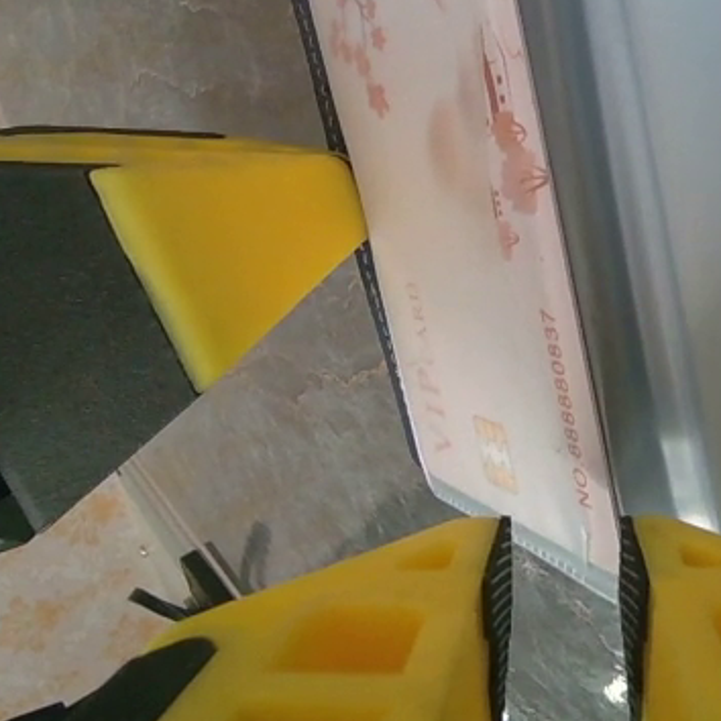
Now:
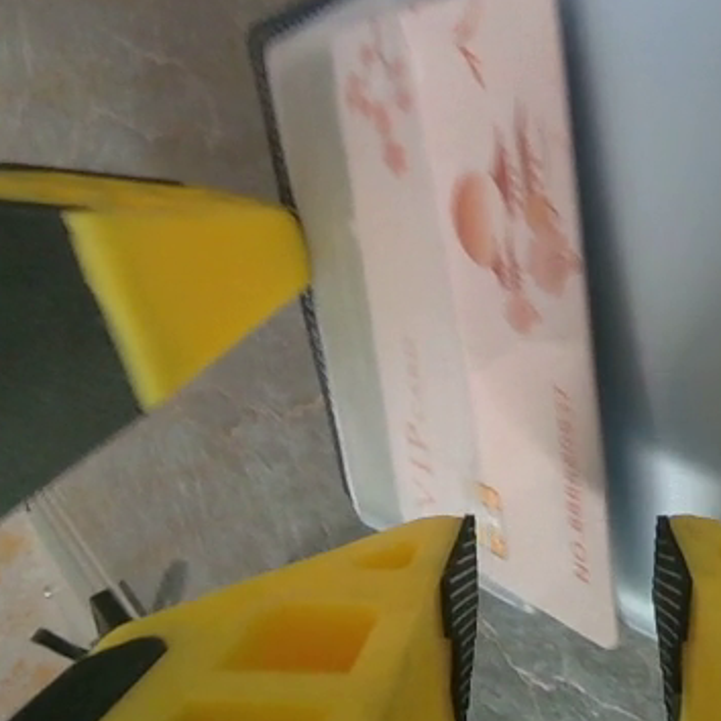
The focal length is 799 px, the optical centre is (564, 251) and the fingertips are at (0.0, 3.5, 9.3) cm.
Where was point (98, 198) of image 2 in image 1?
[127, 154]
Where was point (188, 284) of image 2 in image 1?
[230, 246]
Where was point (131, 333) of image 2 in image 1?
[176, 304]
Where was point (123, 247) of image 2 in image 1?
[157, 207]
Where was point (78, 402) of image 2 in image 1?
[126, 385]
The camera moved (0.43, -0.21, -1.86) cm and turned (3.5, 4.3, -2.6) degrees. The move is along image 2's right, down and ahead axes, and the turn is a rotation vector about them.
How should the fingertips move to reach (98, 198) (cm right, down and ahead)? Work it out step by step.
Same point in image 1: (127, 154)
Lens distortion: small
Without the rotation = (127, 154) rotated by (-3.5, -4.3, 2.6) degrees = (53, 178)
Shift in x = 53 - 98 = -45 px
Pixels from centre = 53 - 564 = -511 px
Depth = (focal length * move right - pixels from centre * move ahead) / shift = (799 * 0.43 - (-511) * (-1.86)) / (-45) = (343.57 - 950.46) / (-45) = -606.89 / (-45) = 13.5 cm
Right of the camera = (x - centre x) * depth / focal length = (98 - 564) * 13.5 / 799 = -7.9 cm
Down from the camera = (y - centre y) * depth / focal length = (198 - 251) * 13.5 / 799 = -0.9 cm
Offset = (right, down, depth) - fingertips = (-7.9, -0.9, 13.5) - (0.0, 3.5, 9.3) = (-7.9, -4.4, 4.2) cm
Between the fingers? no
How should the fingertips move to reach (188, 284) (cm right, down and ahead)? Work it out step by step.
Same point in image 1: (230, 246)
Lens distortion: small
Without the rotation = (230, 246) rotated by (-3.5, -4.3, 2.6) degrees = (156, 278)
Shift in x = 156 - 188 = -32 px
Pixels from centre = 156 - 564 = -408 px
Depth = (focal length * move right - pixels from centre * move ahead) / shift = (799 * 0.43 - (-408) * (-1.86)) / (-32) = (343.57 - 758.88) / (-32) = -415.31 / (-32) = 13.0 cm
Right of the camera = (x - centre x) * depth / focal length = (188 - 564) * 13.0 / 799 = -6.1 cm
Down from the camera = (y - centre y) * depth / focal length = (284 - 251) * 13.0 / 799 = 0.5 cm
Offset = (right, down, depth) - fingertips = (-6.1, 0.5, 13.0) - (0.0, 3.5, 9.3) = (-6.1, -3.0, 3.7) cm
Between the fingers? no
